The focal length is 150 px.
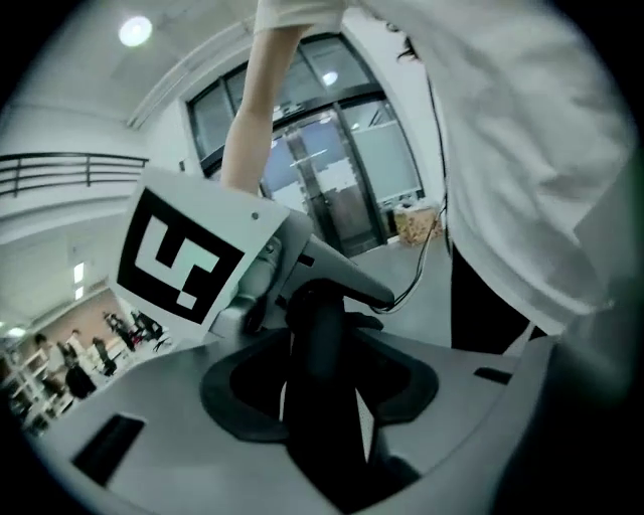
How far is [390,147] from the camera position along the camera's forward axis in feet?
7.165

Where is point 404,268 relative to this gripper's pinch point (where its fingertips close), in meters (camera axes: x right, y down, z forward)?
(1.024, 0.120, 1.605)

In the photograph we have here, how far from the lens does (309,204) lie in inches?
99.63

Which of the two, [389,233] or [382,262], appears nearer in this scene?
[382,262]

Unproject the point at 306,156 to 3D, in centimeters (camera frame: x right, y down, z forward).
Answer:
(-21.7, -163.9, 229.9)

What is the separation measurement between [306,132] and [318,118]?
0.332m

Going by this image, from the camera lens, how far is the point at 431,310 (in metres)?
1.000

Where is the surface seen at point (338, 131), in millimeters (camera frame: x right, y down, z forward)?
(322, -2056, 2136)

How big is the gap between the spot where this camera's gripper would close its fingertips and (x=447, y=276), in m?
1.711

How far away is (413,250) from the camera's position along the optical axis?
1.984 m

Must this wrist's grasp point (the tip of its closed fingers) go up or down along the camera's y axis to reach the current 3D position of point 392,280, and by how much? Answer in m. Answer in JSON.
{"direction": "down", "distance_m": 0.239}

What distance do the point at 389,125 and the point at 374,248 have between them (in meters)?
2.257

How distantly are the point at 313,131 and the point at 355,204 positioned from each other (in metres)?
1.462

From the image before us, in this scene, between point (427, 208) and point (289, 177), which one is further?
point (289, 177)

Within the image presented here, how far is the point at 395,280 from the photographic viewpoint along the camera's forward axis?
61.65 inches

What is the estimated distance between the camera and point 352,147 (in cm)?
219.4

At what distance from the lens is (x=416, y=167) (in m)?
2.214

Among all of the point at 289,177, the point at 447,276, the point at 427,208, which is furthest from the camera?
the point at 289,177

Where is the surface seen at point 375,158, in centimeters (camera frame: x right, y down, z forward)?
(96.4, -163.5, 226.9)

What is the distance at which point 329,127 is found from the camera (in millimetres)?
2127

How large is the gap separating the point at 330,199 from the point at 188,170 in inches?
104.19

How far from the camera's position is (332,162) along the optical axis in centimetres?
230.8

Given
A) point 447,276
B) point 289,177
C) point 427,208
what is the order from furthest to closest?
point 289,177
point 427,208
point 447,276

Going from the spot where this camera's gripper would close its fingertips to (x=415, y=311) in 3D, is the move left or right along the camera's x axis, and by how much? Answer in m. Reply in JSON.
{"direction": "right", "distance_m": 0.761}

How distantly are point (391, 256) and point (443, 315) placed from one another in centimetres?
126.4

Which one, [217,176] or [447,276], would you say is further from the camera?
[217,176]

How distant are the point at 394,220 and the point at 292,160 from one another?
6.638 feet
